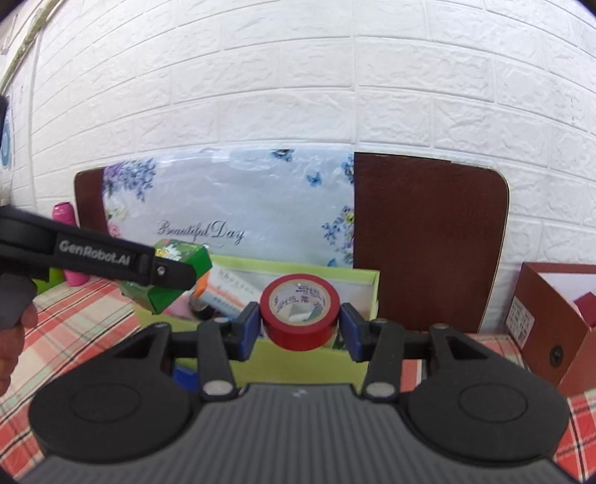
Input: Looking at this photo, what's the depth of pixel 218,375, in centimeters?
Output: Estimated at 6.2 centimeters.
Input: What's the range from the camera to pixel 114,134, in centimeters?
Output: The depth is 43.6 centimeters.
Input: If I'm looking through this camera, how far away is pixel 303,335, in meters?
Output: Roughly 0.123 meters from the viewpoint.
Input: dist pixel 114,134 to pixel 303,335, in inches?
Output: Somewhere around 21.6 inches.
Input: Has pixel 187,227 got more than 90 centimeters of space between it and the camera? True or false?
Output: false
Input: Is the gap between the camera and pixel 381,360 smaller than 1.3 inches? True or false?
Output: false
